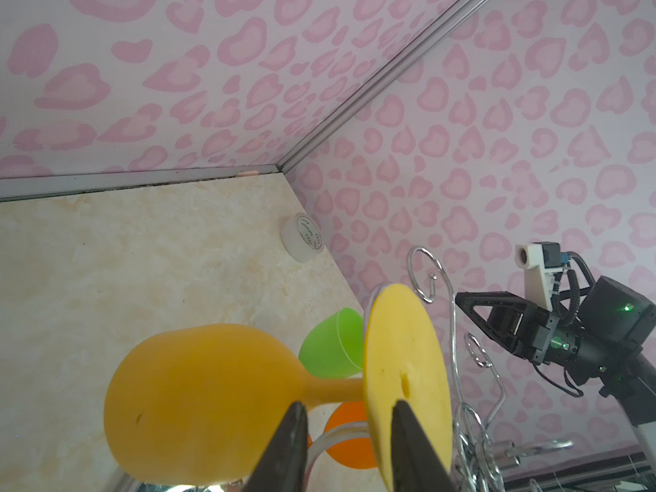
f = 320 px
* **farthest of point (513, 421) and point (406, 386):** point (513, 421)
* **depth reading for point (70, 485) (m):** 0.30
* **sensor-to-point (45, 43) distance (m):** 0.28
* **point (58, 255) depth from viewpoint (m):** 0.37
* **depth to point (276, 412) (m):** 0.15
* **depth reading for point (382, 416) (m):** 0.10
